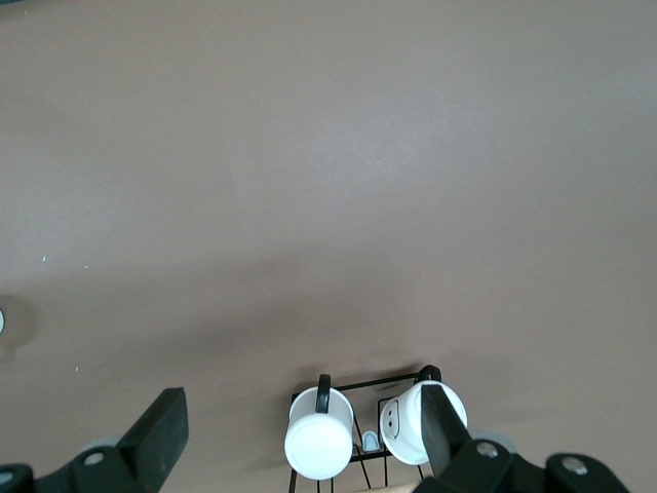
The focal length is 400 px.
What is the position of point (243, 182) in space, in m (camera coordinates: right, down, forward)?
(-0.132, -0.099, 0.599)

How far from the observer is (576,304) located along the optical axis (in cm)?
62.3

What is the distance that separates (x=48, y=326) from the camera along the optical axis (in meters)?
0.628

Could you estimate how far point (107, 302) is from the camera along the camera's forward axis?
0.623m

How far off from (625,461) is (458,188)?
0.539m

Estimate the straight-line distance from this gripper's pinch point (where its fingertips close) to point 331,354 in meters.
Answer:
0.483

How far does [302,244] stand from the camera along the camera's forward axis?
611 mm

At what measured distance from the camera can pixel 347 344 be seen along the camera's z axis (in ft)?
2.071

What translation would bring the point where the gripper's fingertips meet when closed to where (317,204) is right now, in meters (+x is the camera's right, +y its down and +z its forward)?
(-0.009, -0.125, 0.439)

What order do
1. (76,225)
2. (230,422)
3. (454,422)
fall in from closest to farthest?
(454,422)
(76,225)
(230,422)

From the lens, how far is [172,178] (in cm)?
59.8

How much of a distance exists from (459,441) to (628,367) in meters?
0.700

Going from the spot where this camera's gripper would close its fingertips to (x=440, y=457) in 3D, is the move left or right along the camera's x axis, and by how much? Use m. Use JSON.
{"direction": "right", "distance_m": 0.045}

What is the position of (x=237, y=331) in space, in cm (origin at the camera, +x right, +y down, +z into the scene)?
(-14.8, 13.2, 62.9)

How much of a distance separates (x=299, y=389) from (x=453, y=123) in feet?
1.566

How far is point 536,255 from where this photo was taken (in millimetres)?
613

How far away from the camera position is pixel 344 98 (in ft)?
1.911

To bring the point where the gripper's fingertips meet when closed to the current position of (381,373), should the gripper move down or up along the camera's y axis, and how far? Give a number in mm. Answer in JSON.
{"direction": "down", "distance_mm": 141}

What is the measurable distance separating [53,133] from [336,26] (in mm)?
448

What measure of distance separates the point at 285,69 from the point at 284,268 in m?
0.295

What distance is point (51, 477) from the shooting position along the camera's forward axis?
10.5cm

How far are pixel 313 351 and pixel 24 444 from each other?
50.6 cm

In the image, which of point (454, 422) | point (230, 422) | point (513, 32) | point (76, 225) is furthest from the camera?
point (230, 422)

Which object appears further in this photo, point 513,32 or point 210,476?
point 210,476

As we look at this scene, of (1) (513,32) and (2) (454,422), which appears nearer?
(2) (454,422)

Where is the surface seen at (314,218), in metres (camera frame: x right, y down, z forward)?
(-0.025, -0.045, 0.606)

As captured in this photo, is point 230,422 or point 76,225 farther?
point 230,422
